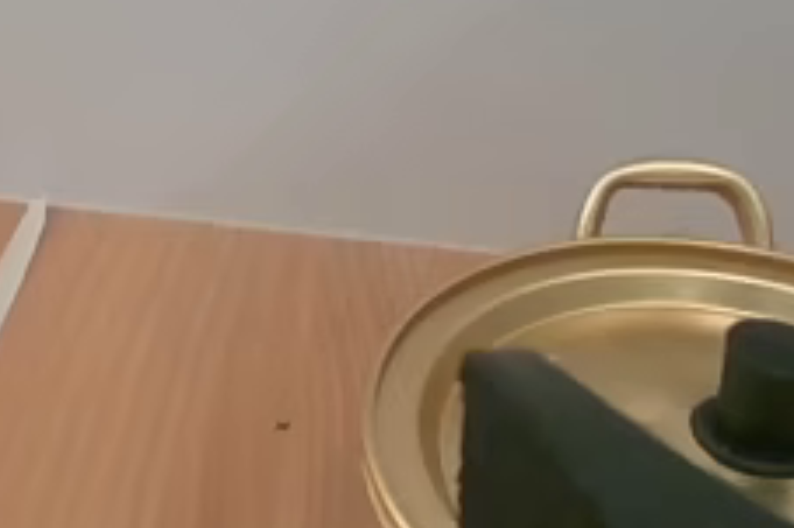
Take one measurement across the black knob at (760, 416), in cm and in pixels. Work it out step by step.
Actual span ≈ 3.1 cm
Edges: (752, 472), (774, 323)
Span in the image = √((774 − 752)² + (472 − 323)²) = 151 px
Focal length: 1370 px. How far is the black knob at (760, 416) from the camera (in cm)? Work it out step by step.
Depth = focal length × actual span ÷ span in the image = 1370 × 3.1 ÷ 151 = 28.1 cm
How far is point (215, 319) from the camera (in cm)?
46.6
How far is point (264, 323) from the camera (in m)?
0.465
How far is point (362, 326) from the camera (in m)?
0.465
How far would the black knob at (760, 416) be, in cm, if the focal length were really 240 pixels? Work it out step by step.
Depth = focal length × actual span ÷ span in the image = 240 × 3.1 ÷ 151 = 4.9 cm
